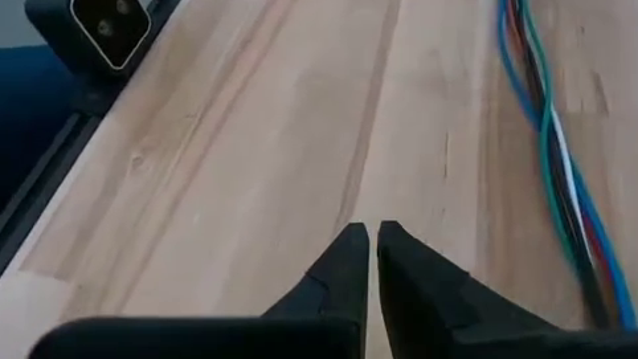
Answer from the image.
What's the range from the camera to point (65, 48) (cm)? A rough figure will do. Approximately 21 cm.
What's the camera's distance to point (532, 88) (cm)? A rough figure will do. Around 21 cm.
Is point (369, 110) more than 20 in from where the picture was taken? no
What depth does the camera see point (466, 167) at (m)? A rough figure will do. Around 0.19 m.
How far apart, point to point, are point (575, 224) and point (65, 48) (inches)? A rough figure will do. ~10 in
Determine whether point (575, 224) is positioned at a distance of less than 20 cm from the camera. yes
